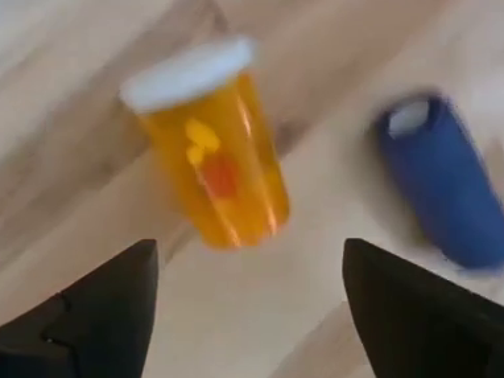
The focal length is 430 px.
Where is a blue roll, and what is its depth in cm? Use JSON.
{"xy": [428, 148], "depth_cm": 19.4}
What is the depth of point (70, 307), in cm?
6.9
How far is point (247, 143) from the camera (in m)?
0.154
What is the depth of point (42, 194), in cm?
16.3
